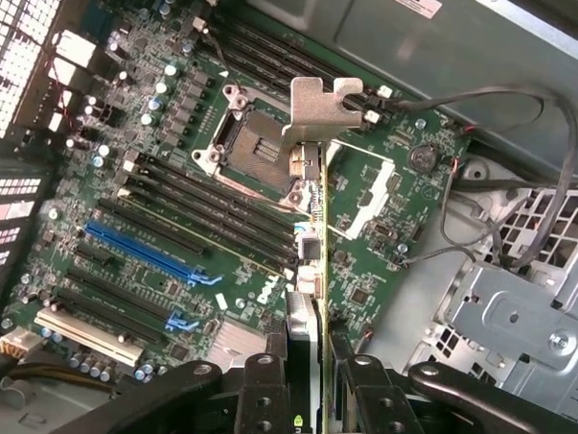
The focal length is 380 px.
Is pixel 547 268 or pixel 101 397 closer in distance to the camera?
pixel 547 268

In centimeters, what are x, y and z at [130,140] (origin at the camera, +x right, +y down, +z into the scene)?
(-12.3, -5.9, 29.2)

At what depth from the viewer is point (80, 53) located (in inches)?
10.12

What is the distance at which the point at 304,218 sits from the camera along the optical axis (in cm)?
30.3

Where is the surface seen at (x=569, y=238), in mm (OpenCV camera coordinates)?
(187, 14, 250)

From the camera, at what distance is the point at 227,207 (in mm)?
297

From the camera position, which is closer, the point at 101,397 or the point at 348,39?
the point at 348,39

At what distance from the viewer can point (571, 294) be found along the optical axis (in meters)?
0.241

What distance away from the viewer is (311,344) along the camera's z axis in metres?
0.131

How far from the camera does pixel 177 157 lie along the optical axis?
0.295 meters

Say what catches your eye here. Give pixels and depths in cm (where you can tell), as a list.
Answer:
- empty processor socket (258,137): 29.5 cm
- green motherboard (381,263): 31.2 cm
- grey cables (565,178)
- silvery metal bracket (319,105)

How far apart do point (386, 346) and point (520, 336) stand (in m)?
0.120

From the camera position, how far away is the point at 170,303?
30.7 centimetres

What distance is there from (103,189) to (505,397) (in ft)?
0.964

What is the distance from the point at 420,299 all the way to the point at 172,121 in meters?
0.256

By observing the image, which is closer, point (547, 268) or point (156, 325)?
point (547, 268)

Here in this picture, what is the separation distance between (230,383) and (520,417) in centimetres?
7.0

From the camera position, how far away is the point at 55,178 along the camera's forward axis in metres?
0.293
